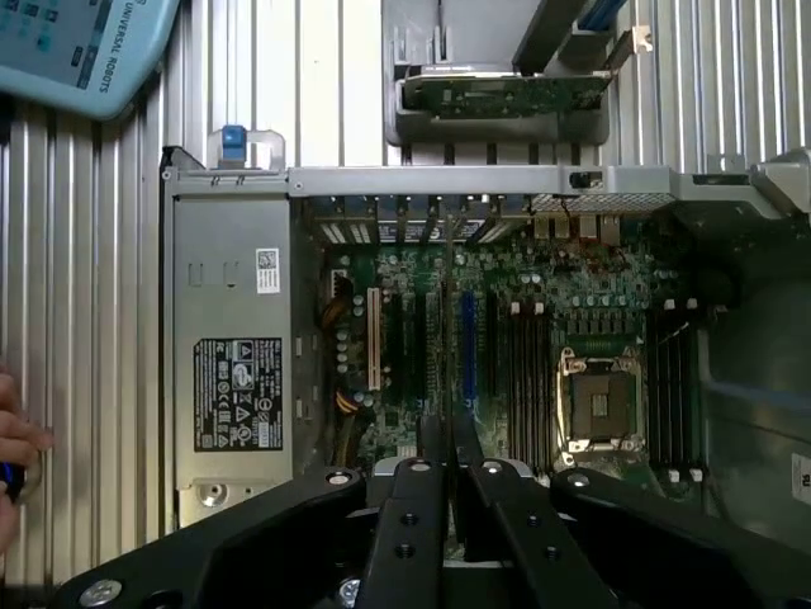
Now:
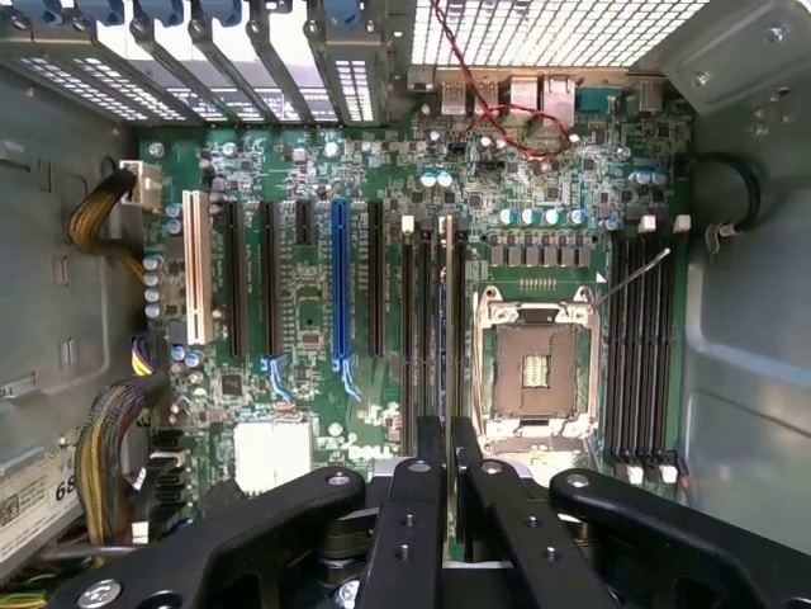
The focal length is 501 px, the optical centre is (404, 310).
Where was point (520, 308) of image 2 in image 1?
[587, 362]
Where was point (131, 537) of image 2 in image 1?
hidden
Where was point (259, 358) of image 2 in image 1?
[413, 399]
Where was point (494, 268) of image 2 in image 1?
[569, 335]
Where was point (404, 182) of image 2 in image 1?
[508, 279]
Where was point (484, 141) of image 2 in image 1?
[561, 253]
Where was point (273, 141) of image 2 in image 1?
[421, 254]
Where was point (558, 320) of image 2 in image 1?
[613, 369]
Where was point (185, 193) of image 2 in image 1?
[369, 289]
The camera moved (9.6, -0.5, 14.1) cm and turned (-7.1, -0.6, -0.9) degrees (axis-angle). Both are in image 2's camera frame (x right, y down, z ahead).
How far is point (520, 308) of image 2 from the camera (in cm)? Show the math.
Match in image 1: (587, 362)
Lens distortion: small
Without the rotation = (587, 362) rotated by (7.1, 0.6, 0.9) degrees = (592, 303)
Shift in x = 592 - 520 = 72 px
Pixels from centre = 592 - 404 = 188 px
Depth = (focal length * move right - pixels from centre * move ahead) / shift = (501 * 9.6 - 188 * 14.1) / 72 = (4809.6 - 2650.8) / 72 = 2158.8 / 72 = 30.0 cm
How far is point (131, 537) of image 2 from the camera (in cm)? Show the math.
Match in image 1: hidden, so can't triangulate
Depth: about 23.5 cm
